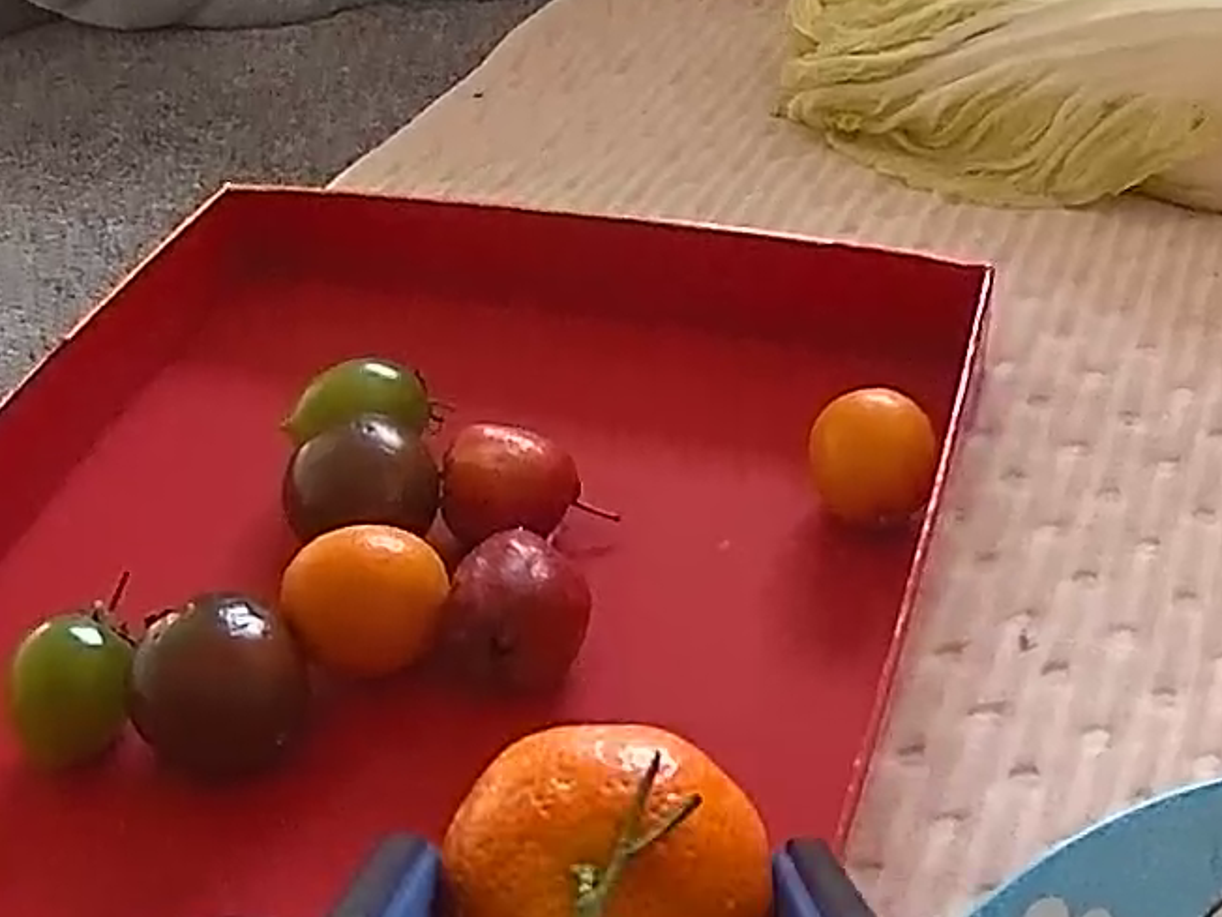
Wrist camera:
If a finger tracing straight across the picture must touch the dark red fruit at pixel (x=518, y=608) before the green tomato at pixel (x=70, y=666), does it start from the right or left?
Answer:
Right.
If the photo is rotated 180 degrees, on which side of the dark brown-green tomato at pixel (x=216, y=683) does the dark red fruit at pixel (x=518, y=608) appear, left or right?
Answer:
Left.
